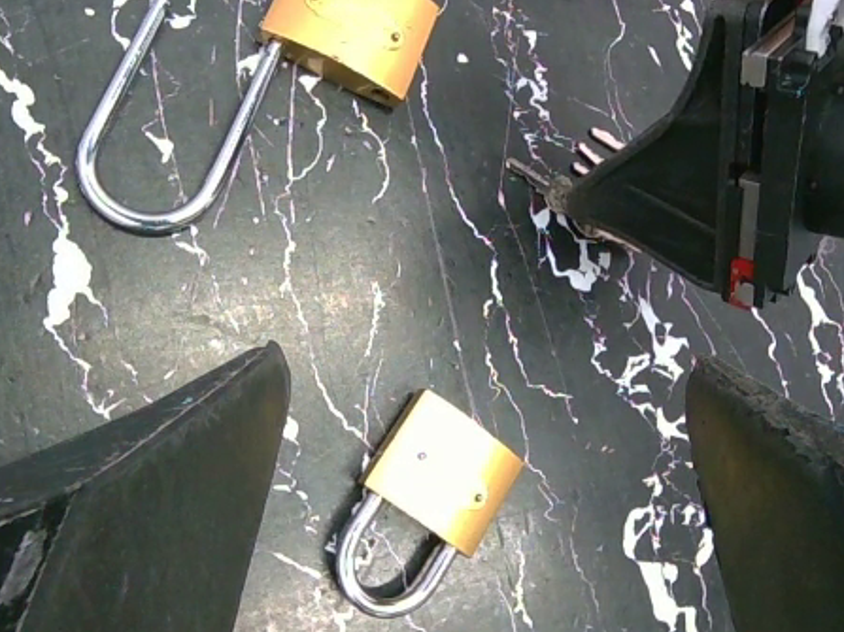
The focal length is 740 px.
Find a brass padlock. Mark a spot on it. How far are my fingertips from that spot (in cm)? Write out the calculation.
Where the fingertips would meet: pixel (481, 367), depth ≈ 14.9 cm
Brass padlock: pixel (442, 470), depth ≈ 25.3 cm
Ahead = object depth - fingertip depth = 25.3 - 14.9 = 10.4 cm
Right of the fingertips ≈ -1.4 cm
Down from the fingertips ≈ 4.9 cm
Distance = sqrt(ahead^2 + right^2 + down^2) = sqrt(10.4^2 + (-1.4)^2 + 4.9^2) = 11.6 cm
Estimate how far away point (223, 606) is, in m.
0.116
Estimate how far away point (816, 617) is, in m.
0.087
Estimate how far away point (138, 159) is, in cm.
24.5
